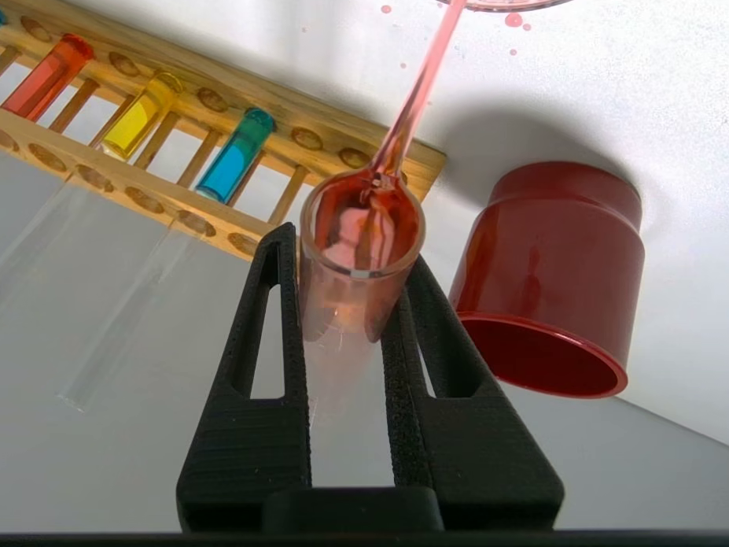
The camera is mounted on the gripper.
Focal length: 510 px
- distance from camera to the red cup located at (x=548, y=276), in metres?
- Roughly 0.207 m from the viewpoint.
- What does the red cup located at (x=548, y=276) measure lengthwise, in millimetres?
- Best guess, 113 mm.
